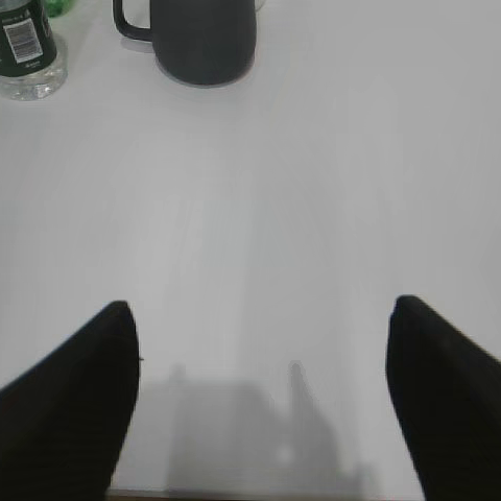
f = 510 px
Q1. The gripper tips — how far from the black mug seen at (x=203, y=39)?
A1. ~32.8 cm

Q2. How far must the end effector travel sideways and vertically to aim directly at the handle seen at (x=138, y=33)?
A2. left by 10.2 cm, up by 4.5 cm

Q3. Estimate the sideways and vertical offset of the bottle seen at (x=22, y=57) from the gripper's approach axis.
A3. left by 17.3 cm, up by 3.3 cm

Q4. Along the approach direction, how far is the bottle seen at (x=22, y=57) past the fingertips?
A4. ~30.2 cm

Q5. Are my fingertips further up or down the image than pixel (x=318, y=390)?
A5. up

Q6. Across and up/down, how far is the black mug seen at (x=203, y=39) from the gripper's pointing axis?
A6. left by 4.3 cm, up by 4.4 cm

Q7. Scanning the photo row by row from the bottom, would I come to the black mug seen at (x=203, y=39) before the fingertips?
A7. no

